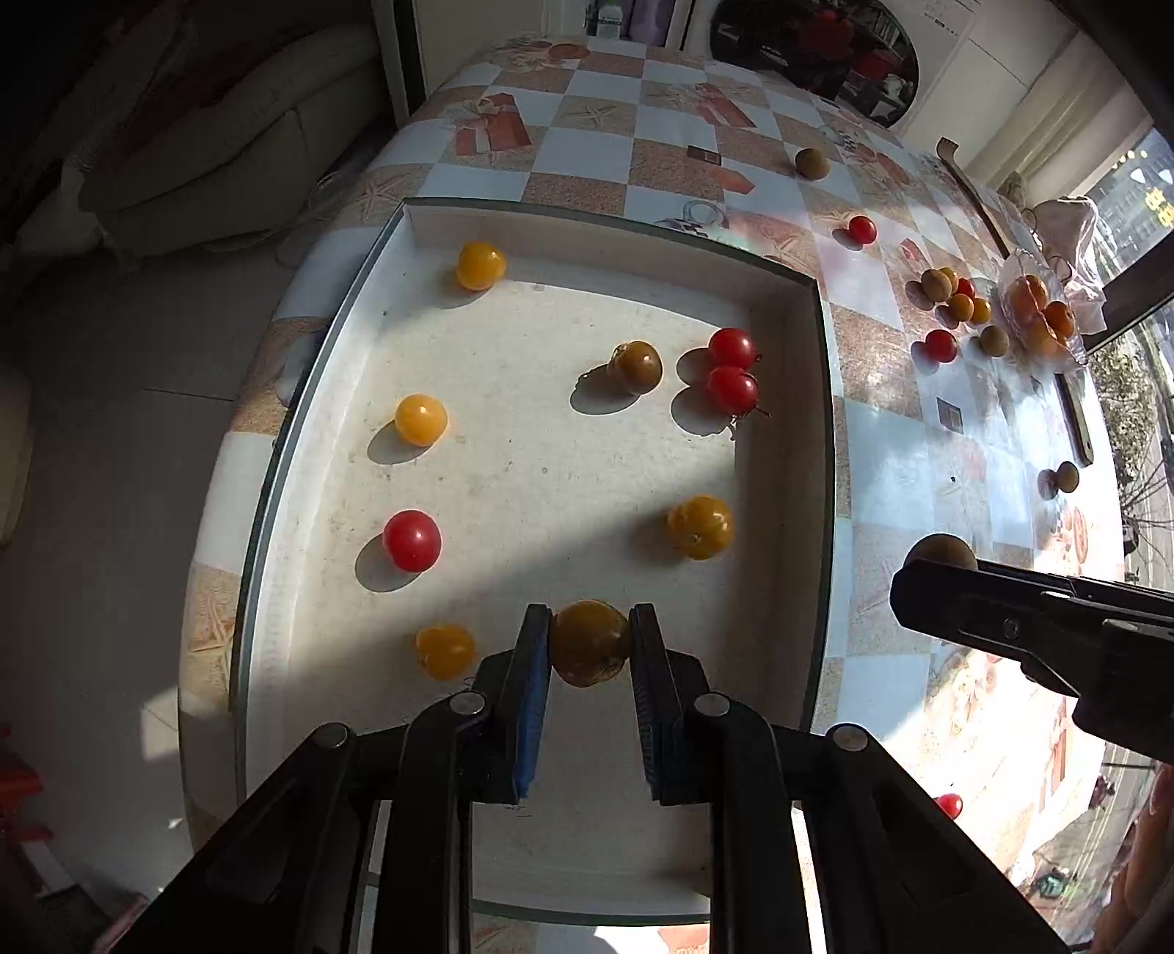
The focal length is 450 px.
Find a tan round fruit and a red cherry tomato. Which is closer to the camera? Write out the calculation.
Tan round fruit: at (935, 286), depth ~ 22.8 cm
Red cherry tomato: at (409, 534), depth ~ 15.0 cm
Comparison: 15.0 < 22.8
Answer: red cherry tomato
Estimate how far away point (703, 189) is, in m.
0.24
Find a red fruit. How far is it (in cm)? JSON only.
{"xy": [731, 389], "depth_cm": 18.0}
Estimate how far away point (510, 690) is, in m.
0.08
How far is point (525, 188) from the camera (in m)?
0.23
